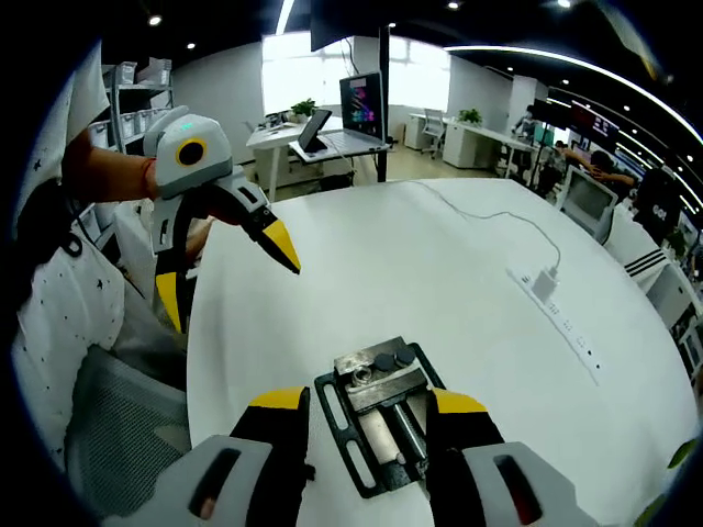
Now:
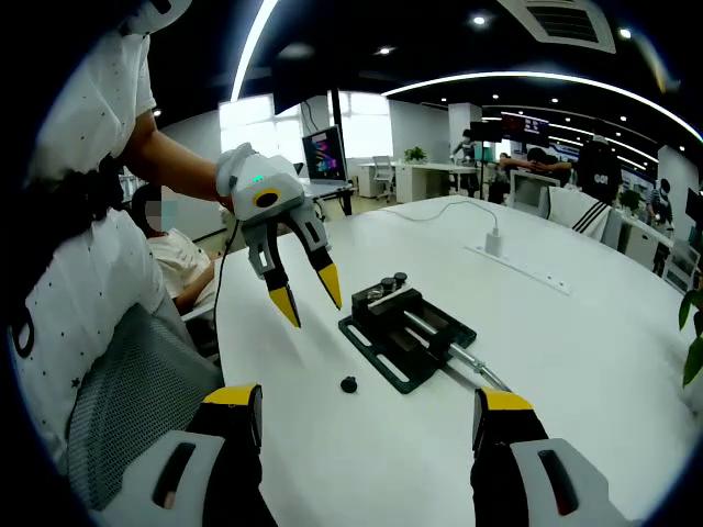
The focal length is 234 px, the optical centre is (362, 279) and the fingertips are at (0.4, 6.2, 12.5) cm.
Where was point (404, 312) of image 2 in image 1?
[395, 407]
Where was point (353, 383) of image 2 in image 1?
[311, 469]
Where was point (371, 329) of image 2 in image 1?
[350, 409]
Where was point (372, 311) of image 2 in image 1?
[352, 400]
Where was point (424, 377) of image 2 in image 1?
[393, 486]
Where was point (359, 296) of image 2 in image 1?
[342, 368]
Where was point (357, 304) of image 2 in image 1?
[337, 376]
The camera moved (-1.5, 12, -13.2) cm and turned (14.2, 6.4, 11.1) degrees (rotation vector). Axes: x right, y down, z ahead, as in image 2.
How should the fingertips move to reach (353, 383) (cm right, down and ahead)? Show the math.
Same point in image 1: (311, 469)
Lens distortion: too large to triangulate
Depth by eye ≈ 23.7 cm
Right of the camera ≈ -1.0 cm
Down from the camera ≈ 11.4 cm
Offset = (right, down, depth) - fingertips = (-1.0, 11.4, 23.7) - (0.4, 6.2, 12.5) = (-1.4, 5.2, 11.2) cm
Would closing now pinch that exact spot? no
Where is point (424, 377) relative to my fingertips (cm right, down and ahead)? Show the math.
Same point in image 1: (393, 486)
Lens distortion: too large to triangulate
Depth by eye ≈ 23.8 cm
Right of the camera ≈ 7.0 cm
Down from the camera ≈ 10.9 cm
Offset = (right, down, depth) - fingertips = (7.0, 10.9, 23.8) - (0.4, 6.2, 12.5) = (6.6, 4.7, 11.3) cm
Would closing now pinch that exact spot? no
